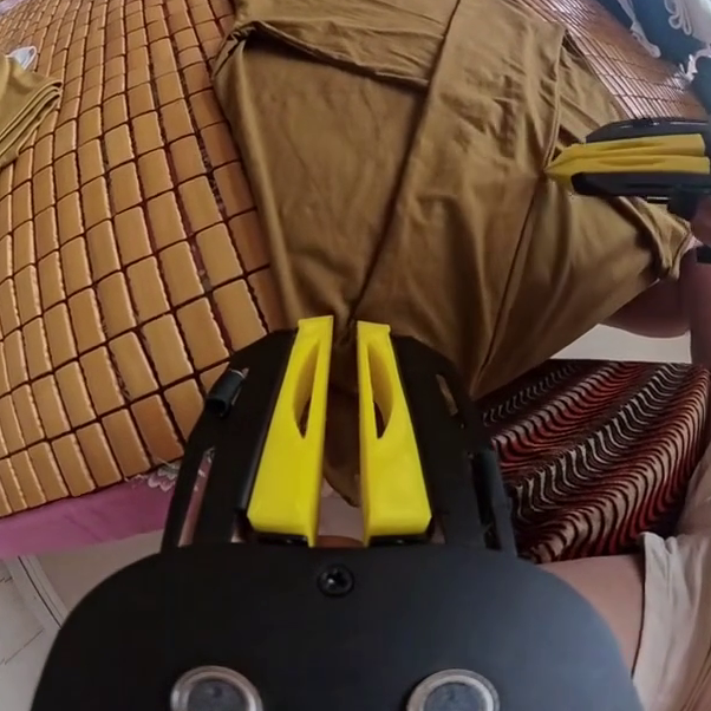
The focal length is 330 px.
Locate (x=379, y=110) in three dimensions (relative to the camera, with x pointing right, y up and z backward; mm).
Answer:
(19, 182, -206)

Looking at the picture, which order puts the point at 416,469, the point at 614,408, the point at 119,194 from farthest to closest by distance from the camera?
the point at 614,408, the point at 119,194, the point at 416,469

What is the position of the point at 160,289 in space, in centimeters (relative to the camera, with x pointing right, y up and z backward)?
(-11.8, 3.7, -17.7)

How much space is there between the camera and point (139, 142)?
0.178m

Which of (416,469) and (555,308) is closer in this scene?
(416,469)

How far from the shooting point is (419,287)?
198 mm

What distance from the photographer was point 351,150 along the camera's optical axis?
0.199 m

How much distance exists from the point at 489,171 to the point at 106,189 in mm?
279

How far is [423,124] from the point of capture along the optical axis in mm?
204

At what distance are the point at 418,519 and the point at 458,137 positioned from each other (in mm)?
252

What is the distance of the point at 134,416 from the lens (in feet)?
0.564

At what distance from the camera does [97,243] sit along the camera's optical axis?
0.172m

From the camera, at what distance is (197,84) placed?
18.6cm

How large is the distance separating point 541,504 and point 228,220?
34.3cm

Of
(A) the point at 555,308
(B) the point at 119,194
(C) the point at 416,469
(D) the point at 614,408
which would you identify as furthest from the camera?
(D) the point at 614,408

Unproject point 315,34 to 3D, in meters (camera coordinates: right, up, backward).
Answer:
(-0.033, 0.272, -0.198)

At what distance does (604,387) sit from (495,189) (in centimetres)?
30.7

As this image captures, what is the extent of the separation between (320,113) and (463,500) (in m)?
0.247

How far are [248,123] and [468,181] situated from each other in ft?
0.529

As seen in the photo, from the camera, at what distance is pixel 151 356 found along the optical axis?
17.4 centimetres

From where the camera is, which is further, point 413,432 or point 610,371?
point 610,371

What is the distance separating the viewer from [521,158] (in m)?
0.214

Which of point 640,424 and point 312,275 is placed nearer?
point 312,275
